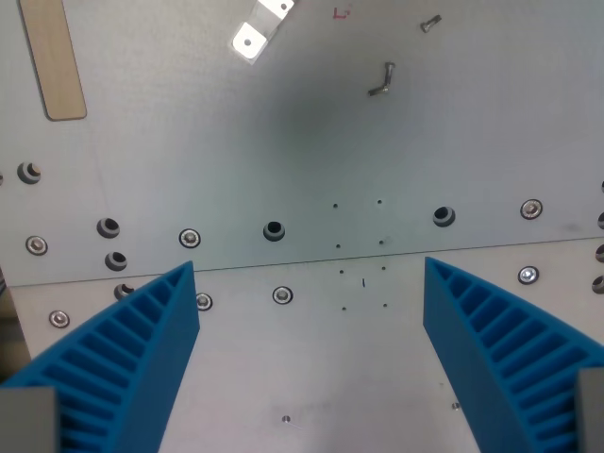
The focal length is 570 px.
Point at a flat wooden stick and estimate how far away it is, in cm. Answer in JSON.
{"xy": [53, 57], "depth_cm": 33.0}
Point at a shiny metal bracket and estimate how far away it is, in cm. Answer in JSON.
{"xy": [260, 28], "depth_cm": 32.6}
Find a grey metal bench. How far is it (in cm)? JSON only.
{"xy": [311, 142], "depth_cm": 35.4}
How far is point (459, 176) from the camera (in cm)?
36.6
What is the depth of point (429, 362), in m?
0.426
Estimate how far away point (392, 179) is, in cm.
36.6
